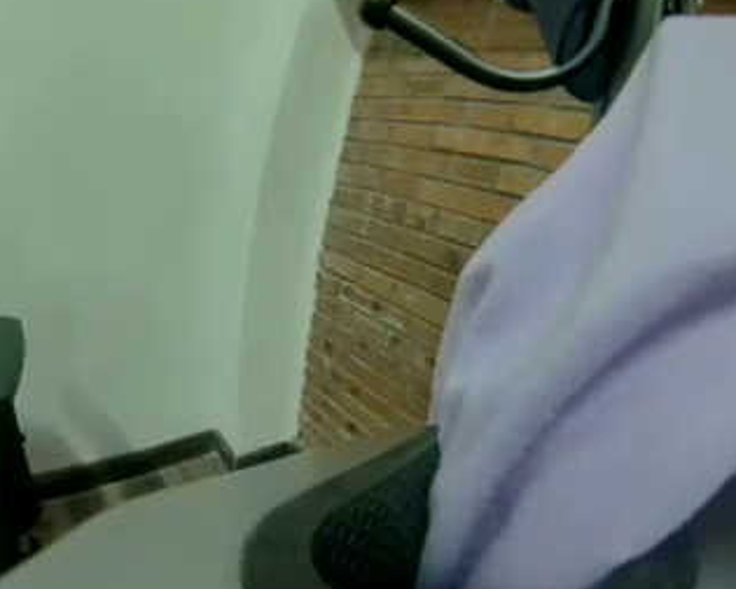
**Question:** So how far away from us is pixel (349, 267) in this picture in cm?
**Answer:** 90.0cm

**Question:** nearer the camera? pixel (246, 209) or pixel (421, 202)
**Answer:** pixel (421, 202)

**Question:** What distance separates pixel (281, 178) from pixel (349, 267) in cm?
**Answer:** 27.6cm

**Question:** Distance of pixel (543, 148) from the lens in cm?
**Answer:** 52.7cm

**Question:** What is the depth value of pixel (281, 178) in cm?
**Answer:** 84.5cm

**Question:** Distance from camera: which is greater, pixel (461, 176) or pixel (363, 372)?
**Answer:** pixel (363, 372)

**Question:** I'd like to know the distance between pixel (363, 372) and pixel (461, 176). (Unit: cm)
**Answer:** 52.9cm

